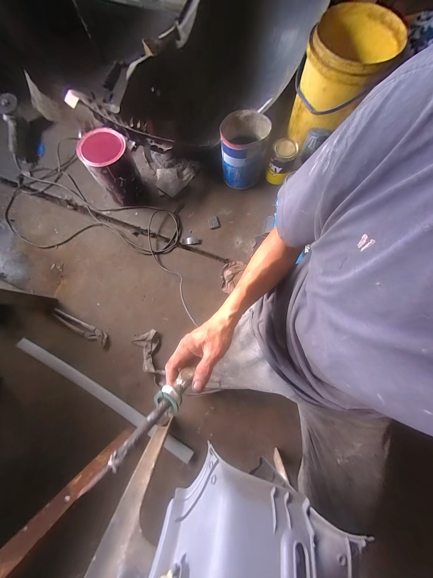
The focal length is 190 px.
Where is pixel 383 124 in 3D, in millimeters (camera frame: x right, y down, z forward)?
(130, -129, 149)

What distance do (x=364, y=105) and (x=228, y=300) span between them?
27.3 cm

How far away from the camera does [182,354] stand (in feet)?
0.93

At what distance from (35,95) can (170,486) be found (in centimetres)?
143.2

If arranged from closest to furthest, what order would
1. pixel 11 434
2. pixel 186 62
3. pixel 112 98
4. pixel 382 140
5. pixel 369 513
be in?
pixel 382 140 → pixel 369 513 → pixel 11 434 → pixel 186 62 → pixel 112 98

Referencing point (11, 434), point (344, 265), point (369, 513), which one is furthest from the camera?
point (11, 434)

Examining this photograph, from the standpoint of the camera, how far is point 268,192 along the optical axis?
0.81m

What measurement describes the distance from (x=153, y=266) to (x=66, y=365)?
45.4 centimetres

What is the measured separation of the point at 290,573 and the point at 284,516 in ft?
0.14

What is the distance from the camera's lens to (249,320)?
1.533ft

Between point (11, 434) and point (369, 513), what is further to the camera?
point (11, 434)

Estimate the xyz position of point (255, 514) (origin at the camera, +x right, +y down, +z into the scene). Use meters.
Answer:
(0.051, 0.291, 0.248)

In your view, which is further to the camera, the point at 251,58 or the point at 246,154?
the point at 251,58

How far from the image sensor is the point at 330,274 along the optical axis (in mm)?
246

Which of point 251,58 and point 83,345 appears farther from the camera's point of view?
point 251,58

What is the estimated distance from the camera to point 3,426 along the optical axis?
64.9 centimetres

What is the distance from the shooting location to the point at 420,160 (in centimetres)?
14.3

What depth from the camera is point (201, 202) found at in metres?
0.81

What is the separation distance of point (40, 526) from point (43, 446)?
38.3cm

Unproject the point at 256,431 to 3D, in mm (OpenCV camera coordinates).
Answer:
(132, 471, 632)

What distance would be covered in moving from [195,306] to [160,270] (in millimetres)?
196

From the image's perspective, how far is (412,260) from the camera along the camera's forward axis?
0.16 m

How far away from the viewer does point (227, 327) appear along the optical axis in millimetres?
309
